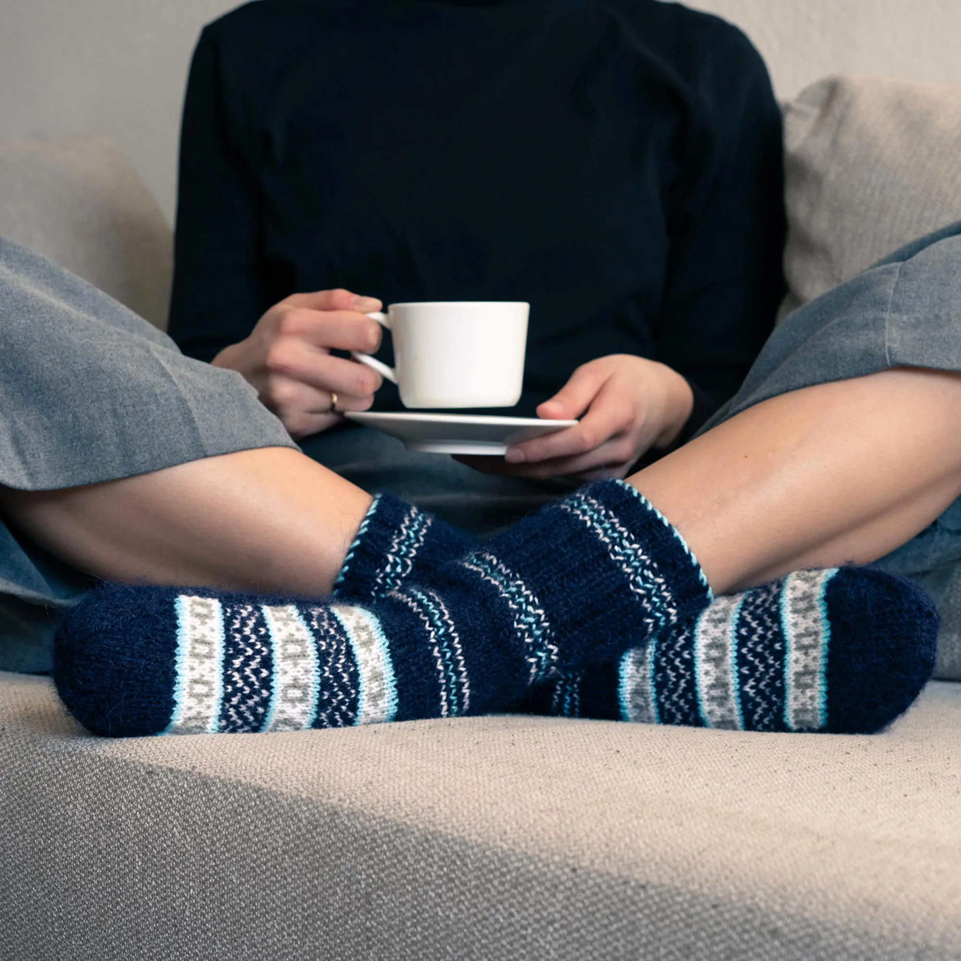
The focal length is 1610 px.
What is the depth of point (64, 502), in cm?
88.9
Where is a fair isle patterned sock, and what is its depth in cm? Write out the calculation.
Pixel: (385, 640)
Endpoints: (63, 693), (697, 572)
Span in pixels = sqrt((697 - 63)^2 + (693 - 572)^2) = 645 px
Physical span ≈ 34.2 cm
Depth = focal length * physical span / span in pixels = 1610 * 34.2 / 645 = 85.4 cm
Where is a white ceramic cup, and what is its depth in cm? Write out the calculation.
Pixel: (454, 352)
Endpoints: (354, 352), (523, 352)
Span in pixels = 523 - 354 = 169 px
Physical span ≈ 10.2 cm
Depth = focal length * physical span / span in pixels = 1610 * 10.2 / 169 = 97.2 cm
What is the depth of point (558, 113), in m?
1.253
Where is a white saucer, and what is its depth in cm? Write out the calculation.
Pixel: (457, 431)
Endpoints: (344, 414), (572, 425)
Span in pixels = sqrt((572 - 344)^2 + (425 - 414)^2) = 228 px
Physical span ≈ 13.2 cm
Depth = focal length * physical span / span in pixels = 1610 * 13.2 / 228 = 93.2 cm
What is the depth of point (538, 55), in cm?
127.5
